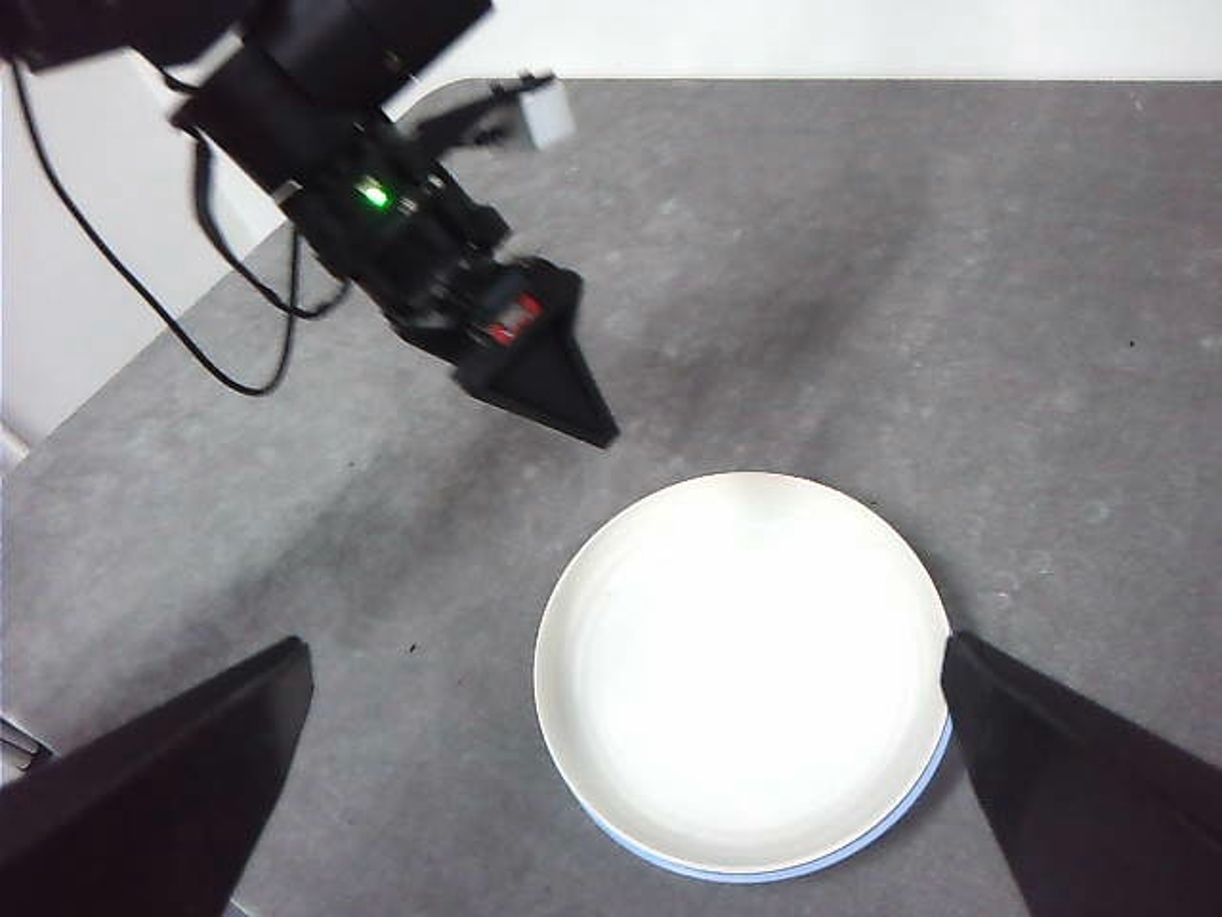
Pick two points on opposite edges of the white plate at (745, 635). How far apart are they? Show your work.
Real size ≈ 21.0 cm
Opposite edges: (741, 472), (741, 881)
Size in the image = 881 − 472 = 409 px
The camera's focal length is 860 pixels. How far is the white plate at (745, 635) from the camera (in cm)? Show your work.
Distance from the camera = focal length × real size / size in the image = 860 × 21.0 / 409 = 44.2 cm
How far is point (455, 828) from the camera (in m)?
0.430
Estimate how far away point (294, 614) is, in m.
0.547
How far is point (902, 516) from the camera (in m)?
0.472
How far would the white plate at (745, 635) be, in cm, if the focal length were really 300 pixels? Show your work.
Distance from the camera = focal length × real size / size in the image = 300 × 21.0 / 409 = 15.4 cm
